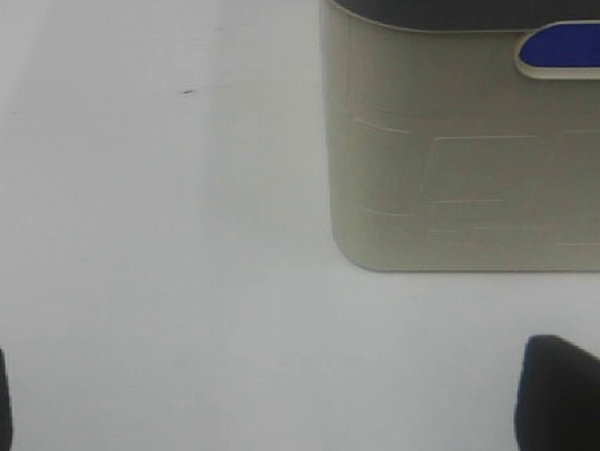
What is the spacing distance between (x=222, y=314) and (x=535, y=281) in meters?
0.197

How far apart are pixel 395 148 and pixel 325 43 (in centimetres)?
6.2

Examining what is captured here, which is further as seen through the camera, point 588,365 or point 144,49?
point 144,49

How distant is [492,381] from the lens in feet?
1.278

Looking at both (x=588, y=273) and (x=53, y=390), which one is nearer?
(x=53, y=390)

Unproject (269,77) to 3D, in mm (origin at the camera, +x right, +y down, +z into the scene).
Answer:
(-26, -125, 560)

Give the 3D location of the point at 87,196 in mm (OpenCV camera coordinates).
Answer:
(-155, -21, 477)

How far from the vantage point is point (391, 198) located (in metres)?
0.368

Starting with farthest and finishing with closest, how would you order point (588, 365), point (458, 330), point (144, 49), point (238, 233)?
1. point (144, 49)
2. point (238, 233)
3. point (458, 330)
4. point (588, 365)

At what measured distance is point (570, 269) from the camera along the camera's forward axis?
16.77 inches

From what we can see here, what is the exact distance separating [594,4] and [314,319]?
23.2 cm

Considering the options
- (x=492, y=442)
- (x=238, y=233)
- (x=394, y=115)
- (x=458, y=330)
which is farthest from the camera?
(x=238, y=233)

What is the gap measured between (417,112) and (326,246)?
156 mm

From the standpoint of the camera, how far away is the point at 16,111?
534 mm

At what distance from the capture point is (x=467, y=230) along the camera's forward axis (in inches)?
15.37

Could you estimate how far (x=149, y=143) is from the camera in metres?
0.512

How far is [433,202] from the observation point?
1.208ft

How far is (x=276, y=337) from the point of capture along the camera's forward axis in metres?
0.406

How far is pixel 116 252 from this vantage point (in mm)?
446

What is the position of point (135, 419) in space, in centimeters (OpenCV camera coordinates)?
(-9.3, 10.9, 37.3)

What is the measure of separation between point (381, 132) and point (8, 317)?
0.261m

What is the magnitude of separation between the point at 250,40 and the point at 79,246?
25.4cm

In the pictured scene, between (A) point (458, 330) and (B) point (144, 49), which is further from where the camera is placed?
(B) point (144, 49)
